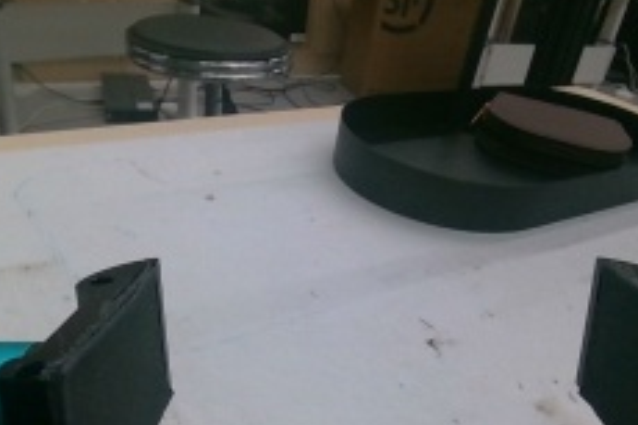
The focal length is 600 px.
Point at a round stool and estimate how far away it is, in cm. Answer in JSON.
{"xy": [192, 48], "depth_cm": 105.9}
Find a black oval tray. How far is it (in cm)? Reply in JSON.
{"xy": [436, 193], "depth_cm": 33.6}
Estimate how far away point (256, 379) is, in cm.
22.3
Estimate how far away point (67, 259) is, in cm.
26.9
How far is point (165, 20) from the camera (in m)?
1.188
